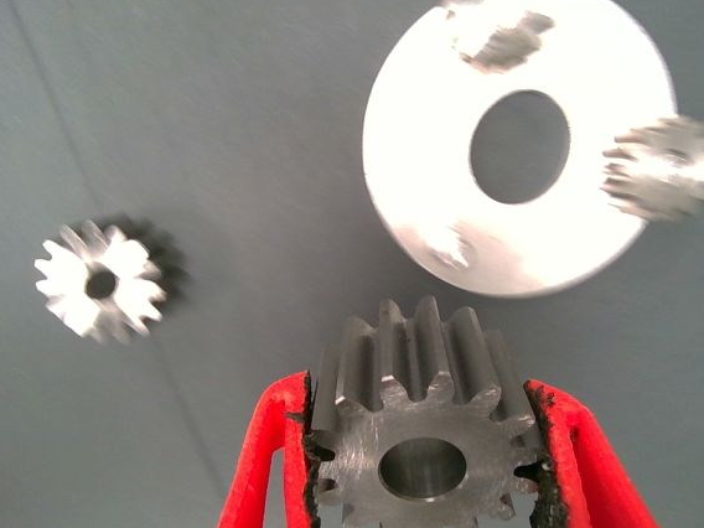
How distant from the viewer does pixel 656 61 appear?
0.211 metres

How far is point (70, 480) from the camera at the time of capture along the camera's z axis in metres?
0.263

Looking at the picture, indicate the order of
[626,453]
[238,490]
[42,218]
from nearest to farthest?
[238,490], [42,218], [626,453]

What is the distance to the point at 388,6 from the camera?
0.212 m

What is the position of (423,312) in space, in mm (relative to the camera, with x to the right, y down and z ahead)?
(13, 9, 88)

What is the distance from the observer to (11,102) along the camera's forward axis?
0.217 m

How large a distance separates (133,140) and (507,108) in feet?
0.558

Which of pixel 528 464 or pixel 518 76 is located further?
pixel 518 76

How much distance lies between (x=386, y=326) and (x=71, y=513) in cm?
27.7

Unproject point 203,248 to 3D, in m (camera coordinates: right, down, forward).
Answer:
(-0.071, -0.007, 0.234)

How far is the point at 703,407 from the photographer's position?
261 mm

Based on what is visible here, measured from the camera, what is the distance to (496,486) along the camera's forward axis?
8.1 centimetres

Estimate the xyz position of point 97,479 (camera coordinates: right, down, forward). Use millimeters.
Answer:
(-139, 118, 263)

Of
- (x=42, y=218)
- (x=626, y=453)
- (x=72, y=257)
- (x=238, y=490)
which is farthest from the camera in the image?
(x=626, y=453)

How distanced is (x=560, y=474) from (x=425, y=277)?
17.0 centimetres

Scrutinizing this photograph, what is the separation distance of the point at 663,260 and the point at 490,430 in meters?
0.214

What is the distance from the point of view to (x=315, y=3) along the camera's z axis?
212mm

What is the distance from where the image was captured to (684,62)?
217mm

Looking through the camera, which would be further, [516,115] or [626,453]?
[626,453]

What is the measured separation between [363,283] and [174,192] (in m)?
0.099

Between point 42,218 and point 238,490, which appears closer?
point 238,490

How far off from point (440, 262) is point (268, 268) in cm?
8.3

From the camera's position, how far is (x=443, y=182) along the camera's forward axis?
0.728 feet
